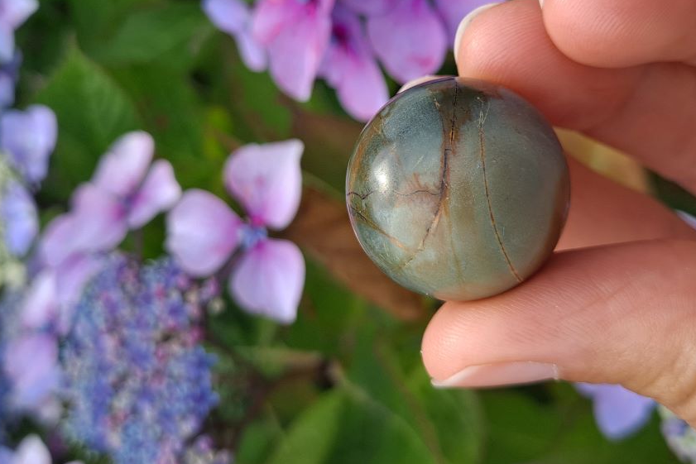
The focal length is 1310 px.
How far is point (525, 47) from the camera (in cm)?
18.8
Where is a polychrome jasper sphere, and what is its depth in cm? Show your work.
Pixel: (458, 188)
Edge pixels: (355, 147), (560, 230)
Apparent span = sqrt((560 - 355)^2 + (230 - 147)^2) = 221 px
Actual span: about 2.8 cm
Depth = focal length * actual span / apparent span = 1310 * 2.8 / 221 = 16.6 cm
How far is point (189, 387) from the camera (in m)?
0.225
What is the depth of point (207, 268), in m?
0.227
